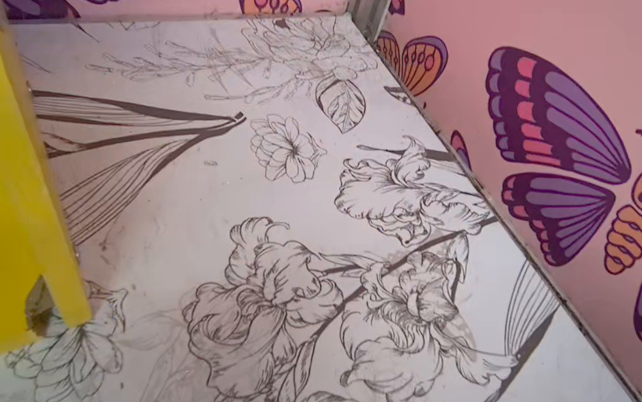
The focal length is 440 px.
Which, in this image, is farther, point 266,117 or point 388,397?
point 266,117

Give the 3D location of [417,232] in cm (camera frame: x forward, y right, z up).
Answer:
(31.6, 7.1, -2.1)

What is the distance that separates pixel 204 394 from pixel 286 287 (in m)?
0.071

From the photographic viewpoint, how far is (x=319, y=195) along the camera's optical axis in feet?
1.031

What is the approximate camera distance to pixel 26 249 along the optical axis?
232 millimetres

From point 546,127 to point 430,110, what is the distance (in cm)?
14.0

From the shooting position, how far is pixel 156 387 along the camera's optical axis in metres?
0.218

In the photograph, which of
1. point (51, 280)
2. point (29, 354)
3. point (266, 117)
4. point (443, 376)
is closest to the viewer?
point (51, 280)

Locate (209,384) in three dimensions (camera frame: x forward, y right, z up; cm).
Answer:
(22.4, -5.5, -8.7)

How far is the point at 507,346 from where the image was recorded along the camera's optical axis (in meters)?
0.276

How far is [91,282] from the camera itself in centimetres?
24.2

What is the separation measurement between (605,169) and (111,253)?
340 mm

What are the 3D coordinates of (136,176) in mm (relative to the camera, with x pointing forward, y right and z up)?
(288, -117, 14)

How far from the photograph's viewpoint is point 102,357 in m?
0.221

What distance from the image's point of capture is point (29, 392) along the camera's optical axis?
206 mm

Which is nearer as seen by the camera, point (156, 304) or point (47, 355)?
point (47, 355)

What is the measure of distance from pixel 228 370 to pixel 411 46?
37.8 cm

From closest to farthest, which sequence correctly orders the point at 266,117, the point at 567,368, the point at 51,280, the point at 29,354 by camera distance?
the point at 51,280, the point at 29,354, the point at 567,368, the point at 266,117

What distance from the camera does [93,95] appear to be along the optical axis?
12.62 inches

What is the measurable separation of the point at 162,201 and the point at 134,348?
0.089 meters

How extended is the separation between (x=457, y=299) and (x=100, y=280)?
0.705ft

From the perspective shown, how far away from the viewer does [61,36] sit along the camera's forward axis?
35.0 cm

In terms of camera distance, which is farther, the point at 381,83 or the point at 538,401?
the point at 381,83
